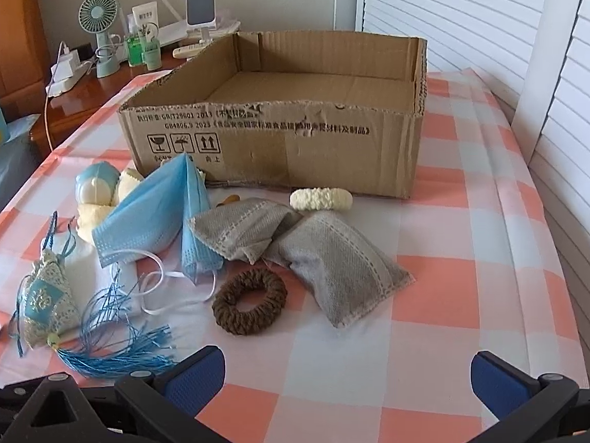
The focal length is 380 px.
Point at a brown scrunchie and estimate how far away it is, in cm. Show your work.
Position in the image: (237, 322)
Endpoints: (217, 323), (283, 281)
Span in the image = √((283 − 217)² + (323 − 281)²) = 78 px
True span ≈ 4.8 cm
Depth = focal length × true span ÷ span in the image = 380 × 4.8 ÷ 78 = 23.4 cm
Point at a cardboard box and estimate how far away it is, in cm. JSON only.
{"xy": [286, 108], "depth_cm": 25.2}
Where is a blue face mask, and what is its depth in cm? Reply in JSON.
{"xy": [172, 194], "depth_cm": 24.3}
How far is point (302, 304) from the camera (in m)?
0.240
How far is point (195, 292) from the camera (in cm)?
24.2
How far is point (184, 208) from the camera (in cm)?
24.5
